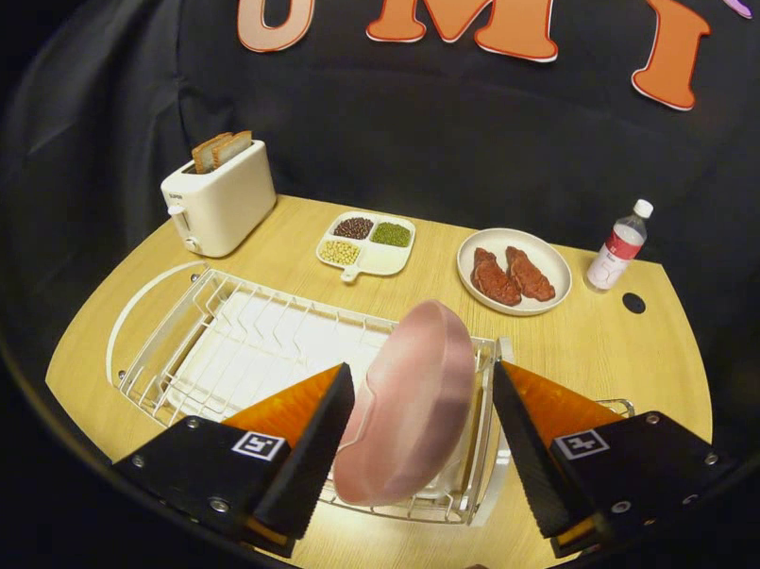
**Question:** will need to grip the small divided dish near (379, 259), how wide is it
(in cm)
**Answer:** 14.3 cm

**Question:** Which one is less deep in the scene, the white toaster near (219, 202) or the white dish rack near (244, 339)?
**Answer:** the white dish rack

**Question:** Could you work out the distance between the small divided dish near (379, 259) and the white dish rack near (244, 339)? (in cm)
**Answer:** 23.1 cm

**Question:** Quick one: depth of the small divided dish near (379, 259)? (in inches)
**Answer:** 17.8 in

